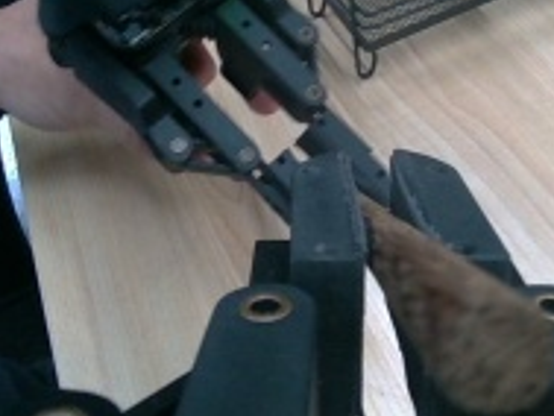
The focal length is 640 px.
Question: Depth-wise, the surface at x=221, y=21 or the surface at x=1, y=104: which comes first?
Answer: surface at x=221, y=21

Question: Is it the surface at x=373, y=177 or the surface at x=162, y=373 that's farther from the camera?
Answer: surface at x=162, y=373

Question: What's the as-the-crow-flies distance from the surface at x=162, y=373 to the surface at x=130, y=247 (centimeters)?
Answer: 6.7

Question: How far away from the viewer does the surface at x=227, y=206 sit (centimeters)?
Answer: 31.2

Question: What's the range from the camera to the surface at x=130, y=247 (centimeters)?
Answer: 30.7

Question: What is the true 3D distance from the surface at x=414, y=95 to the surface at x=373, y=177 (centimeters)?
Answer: 13.4

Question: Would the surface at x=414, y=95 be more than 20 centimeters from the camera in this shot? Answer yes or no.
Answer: yes

